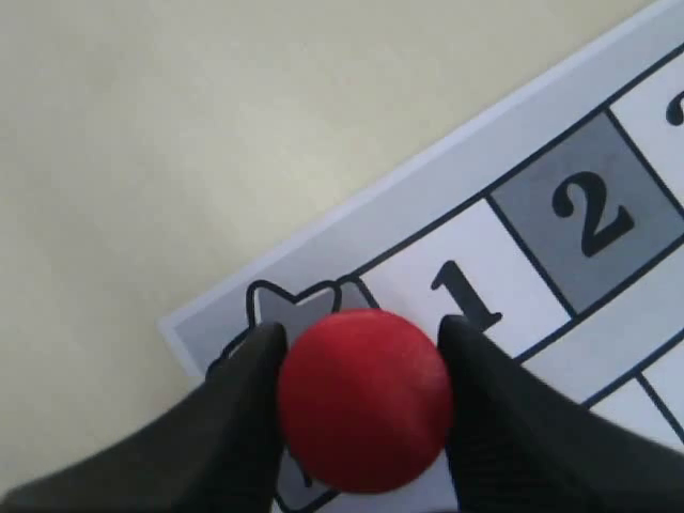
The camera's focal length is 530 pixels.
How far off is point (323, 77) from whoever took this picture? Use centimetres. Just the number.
16.6

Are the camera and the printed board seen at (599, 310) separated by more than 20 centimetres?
No.

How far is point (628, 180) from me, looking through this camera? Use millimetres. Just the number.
162

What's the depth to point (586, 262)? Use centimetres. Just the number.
15.8

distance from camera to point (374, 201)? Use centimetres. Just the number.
16.0

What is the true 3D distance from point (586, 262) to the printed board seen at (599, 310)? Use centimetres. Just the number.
1.4

